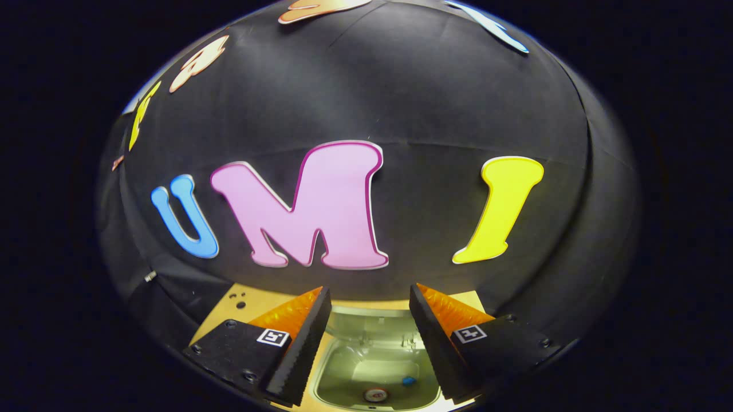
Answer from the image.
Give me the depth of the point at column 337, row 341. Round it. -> The point at column 337, row 341 sits about 25 centimeters away.
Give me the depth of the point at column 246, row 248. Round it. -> The point at column 246, row 248 sits about 39 centimeters away.
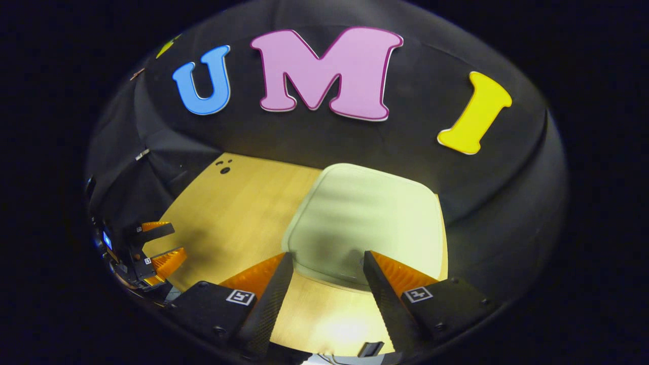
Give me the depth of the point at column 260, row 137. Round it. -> The point at column 260, row 137 sits about 55 centimeters away.
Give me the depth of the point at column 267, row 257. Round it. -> The point at column 267, row 257 sits about 40 centimeters away.
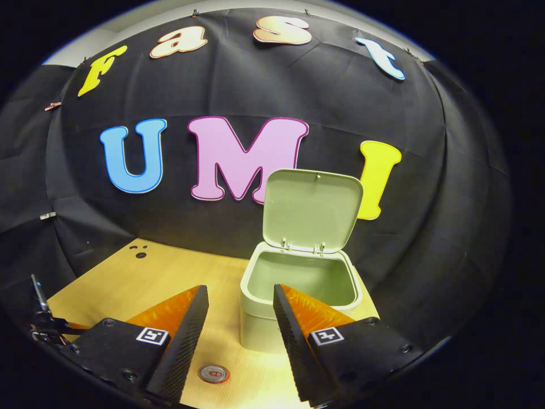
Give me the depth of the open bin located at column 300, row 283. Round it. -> The open bin located at column 300, row 283 sits about 44 centimeters away.
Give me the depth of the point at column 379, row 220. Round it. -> The point at column 379, row 220 sits about 59 centimeters away.
